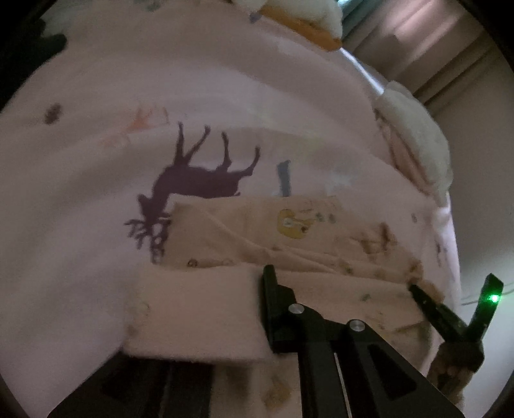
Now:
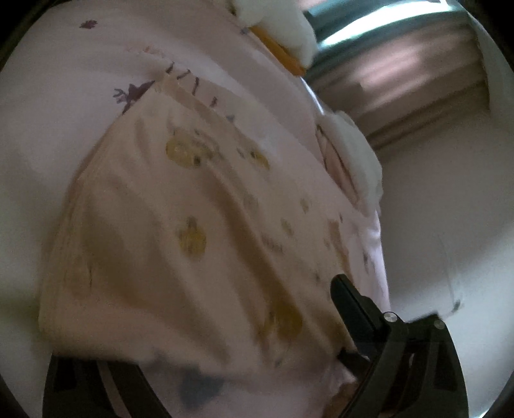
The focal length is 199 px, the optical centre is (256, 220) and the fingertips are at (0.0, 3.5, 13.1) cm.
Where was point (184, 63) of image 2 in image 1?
[198, 108]
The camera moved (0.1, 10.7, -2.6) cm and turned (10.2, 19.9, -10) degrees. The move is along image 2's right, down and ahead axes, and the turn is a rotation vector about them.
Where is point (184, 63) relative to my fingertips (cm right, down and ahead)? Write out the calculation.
In image 1: (198, 108)
Lens distortion: too large to triangulate
Depth ≈ 17.3 cm
Right of the camera ≈ -8.8 cm
Down from the camera ≈ -19.0 cm
Offset = (right, down, depth) − fingertips = (-8.8, -19.0, 17.3) − (0.0, 3.5, 13.1) = (-8.8, -22.5, 4.2) cm
Between the fingers? no
